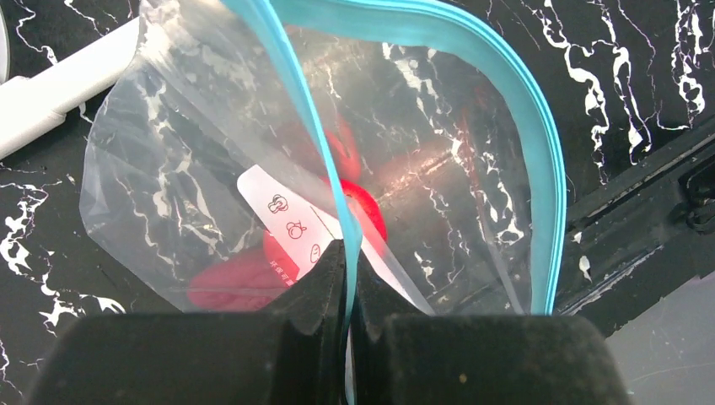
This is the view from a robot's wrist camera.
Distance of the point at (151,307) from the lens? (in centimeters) 28.1
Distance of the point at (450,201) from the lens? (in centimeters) 31.9
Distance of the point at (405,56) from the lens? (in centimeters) 29.5
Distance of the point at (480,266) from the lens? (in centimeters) 33.4
